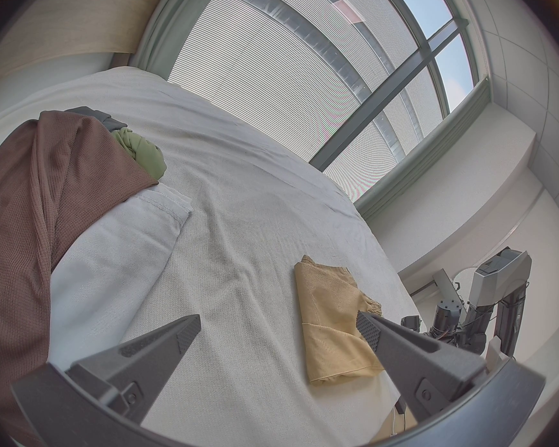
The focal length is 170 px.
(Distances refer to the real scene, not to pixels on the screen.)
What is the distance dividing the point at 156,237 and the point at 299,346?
25.4 cm

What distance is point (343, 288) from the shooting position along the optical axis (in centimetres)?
32.7

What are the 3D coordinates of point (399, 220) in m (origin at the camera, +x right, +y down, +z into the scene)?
(1.421, -0.050, 1.728)

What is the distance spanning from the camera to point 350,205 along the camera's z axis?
4.320 feet

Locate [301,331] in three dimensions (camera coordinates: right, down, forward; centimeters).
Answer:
(3.7, 17.6, 24.1)

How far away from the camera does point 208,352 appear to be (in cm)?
14.3

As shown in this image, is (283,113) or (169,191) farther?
(283,113)

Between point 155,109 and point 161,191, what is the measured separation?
0.413 metres

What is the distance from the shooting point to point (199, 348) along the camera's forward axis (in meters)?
0.140

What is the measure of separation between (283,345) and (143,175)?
315mm

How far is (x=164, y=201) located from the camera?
19.7 cm

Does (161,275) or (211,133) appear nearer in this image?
(161,275)

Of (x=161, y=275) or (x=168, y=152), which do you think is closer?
(x=161, y=275)

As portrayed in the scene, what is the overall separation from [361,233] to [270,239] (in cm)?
77.5

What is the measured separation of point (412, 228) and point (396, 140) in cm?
97.9

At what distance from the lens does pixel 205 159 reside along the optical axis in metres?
0.376

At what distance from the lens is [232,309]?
198mm

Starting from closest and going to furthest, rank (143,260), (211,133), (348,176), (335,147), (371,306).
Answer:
(143,260), (371,306), (211,133), (335,147), (348,176)

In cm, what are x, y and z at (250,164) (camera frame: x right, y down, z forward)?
(-9.3, -19.3, 52.3)

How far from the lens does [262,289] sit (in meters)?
0.253

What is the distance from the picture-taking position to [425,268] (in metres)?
1.813

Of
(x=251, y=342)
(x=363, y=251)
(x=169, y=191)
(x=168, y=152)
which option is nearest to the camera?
(x=251, y=342)

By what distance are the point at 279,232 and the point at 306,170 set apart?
0.795 metres
